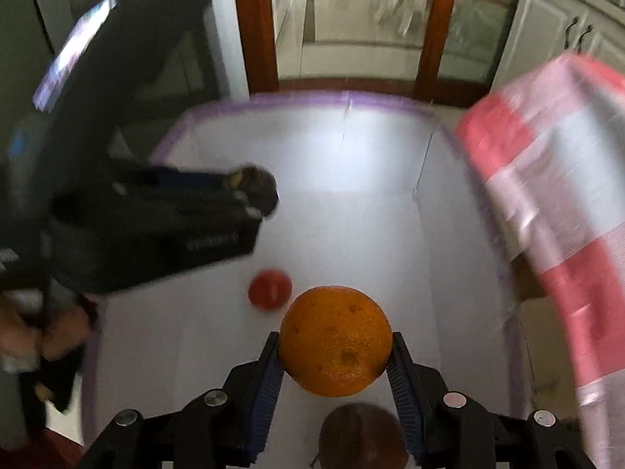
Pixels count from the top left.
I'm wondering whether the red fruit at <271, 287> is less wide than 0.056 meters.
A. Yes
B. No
A
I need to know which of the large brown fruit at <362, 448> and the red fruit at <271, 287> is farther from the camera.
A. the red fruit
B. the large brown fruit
A
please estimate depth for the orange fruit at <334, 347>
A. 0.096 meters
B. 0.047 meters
A
